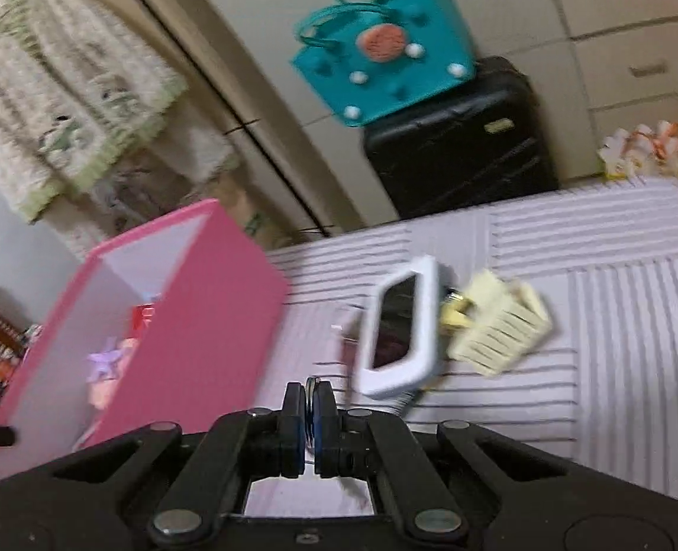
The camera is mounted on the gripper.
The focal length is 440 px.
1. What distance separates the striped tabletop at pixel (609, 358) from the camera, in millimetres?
approximately 206mm
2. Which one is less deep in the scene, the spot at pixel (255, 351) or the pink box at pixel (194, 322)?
the pink box at pixel (194, 322)
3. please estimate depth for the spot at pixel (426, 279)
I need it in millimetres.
approximately 279mm
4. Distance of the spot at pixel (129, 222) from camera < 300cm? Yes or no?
yes
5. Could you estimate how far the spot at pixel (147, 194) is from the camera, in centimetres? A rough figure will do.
approximately 150cm
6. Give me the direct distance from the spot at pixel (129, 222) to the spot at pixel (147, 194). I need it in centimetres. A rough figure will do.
approximately 12cm
